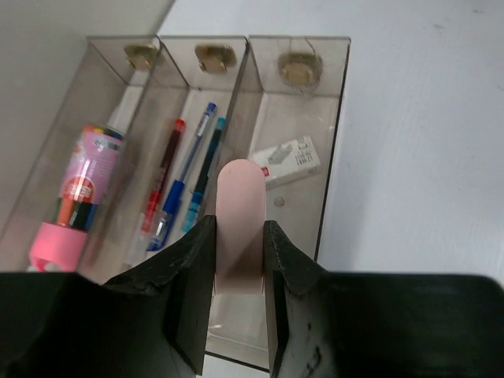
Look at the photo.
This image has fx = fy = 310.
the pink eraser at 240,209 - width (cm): 2.0
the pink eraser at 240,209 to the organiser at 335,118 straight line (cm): 17.4
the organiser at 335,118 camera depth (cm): 27.4
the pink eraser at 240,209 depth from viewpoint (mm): 137
